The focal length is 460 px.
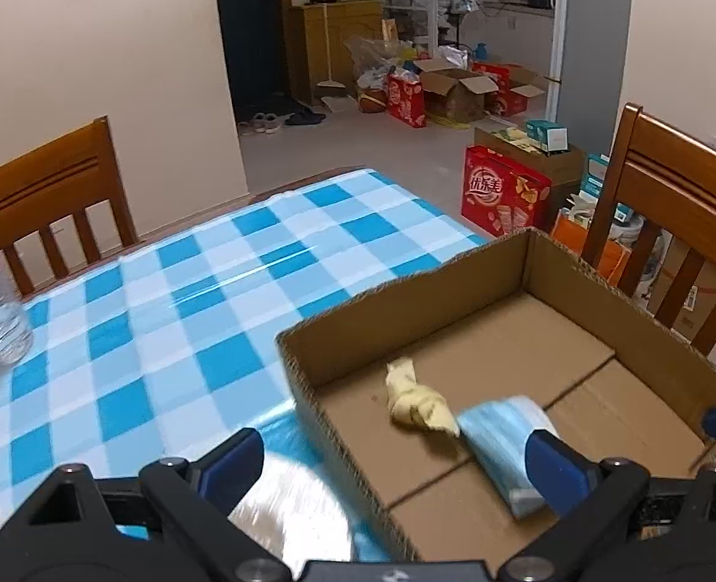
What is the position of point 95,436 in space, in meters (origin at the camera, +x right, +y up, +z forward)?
(-0.242, -0.126, 0.355)

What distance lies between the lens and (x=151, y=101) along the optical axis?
176.0 cm

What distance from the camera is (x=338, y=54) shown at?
3490 millimetres

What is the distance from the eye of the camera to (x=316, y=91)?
142.02 inches

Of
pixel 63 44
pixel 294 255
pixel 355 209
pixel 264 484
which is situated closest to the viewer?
pixel 264 484

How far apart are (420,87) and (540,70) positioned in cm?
179.9

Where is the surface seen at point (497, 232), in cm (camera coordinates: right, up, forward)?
(59.7, 26.0, 191.8)

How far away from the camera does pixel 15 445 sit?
0.35 m

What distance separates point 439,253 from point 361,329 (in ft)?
0.66

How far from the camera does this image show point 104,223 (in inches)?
76.39

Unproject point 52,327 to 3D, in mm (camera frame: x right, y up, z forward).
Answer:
(-380, -37, 479)

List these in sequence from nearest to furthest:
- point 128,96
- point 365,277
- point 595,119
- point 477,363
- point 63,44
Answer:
point 477,363 < point 365,277 < point 63,44 < point 128,96 < point 595,119

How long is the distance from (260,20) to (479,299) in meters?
3.92

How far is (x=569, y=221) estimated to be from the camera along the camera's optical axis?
1.49 meters

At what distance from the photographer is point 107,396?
39.1cm

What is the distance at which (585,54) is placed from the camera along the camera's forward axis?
175.7 centimetres

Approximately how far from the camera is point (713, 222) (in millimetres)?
509

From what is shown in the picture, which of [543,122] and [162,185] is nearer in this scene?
[543,122]

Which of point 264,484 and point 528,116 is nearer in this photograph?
point 264,484

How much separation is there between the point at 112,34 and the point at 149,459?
74.38 inches

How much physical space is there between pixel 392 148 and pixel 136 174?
1.56m

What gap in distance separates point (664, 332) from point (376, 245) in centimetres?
33.7

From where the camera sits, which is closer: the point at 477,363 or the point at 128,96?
the point at 477,363
